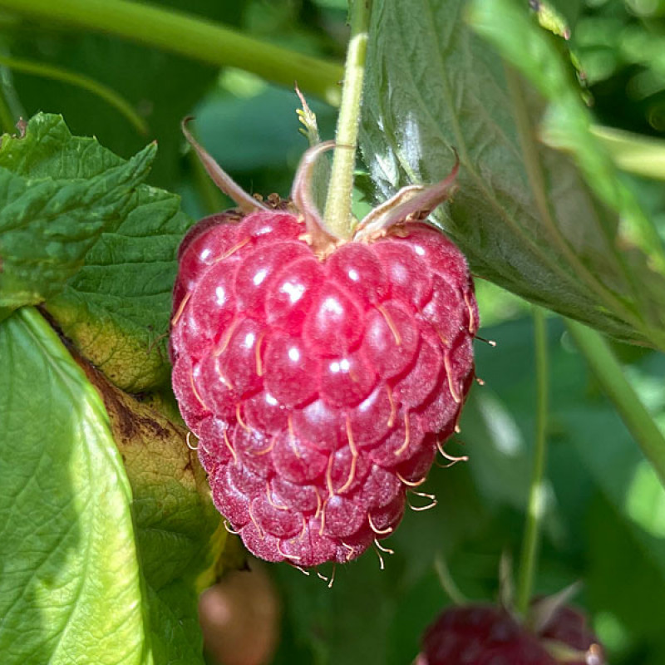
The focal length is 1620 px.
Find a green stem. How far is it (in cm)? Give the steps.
Pixel: (539, 466)
Endpoints: (524, 613), (541, 309)
Size in the image = √((541 − 524)² + (613 − 309)²) = 304 px
True size ≈ 3.0 cm
Distance = focal length × true size / size in the image = 1620 × 3.0 / 304 = 16.0 cm
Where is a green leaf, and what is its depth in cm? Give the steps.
Pixel: (128, 293)
Endpoints: (108, 376), (153, 189)
Size in the image = √((153 − 108)² + (376 − 189)²) = 192 px
True size ≈ 1.4 cm
Distance = focal length × true size / size in the image = 1620 × 1.4 / 192 = 11.8 cm
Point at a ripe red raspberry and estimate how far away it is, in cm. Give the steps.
Pixel: (317, 372)
Endpoints: (303, 196), (313, 565)
Size in the image = √((313 − 303)² + (565 − 196)²) = 369 px
True size ≈ 2.4 cm
Distance = focal length × true size / size in the image = 1620 × 2.4 / 369 = 10.5 cm
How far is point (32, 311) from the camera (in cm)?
11.2
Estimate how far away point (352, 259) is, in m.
0.106
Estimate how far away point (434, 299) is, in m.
0.108
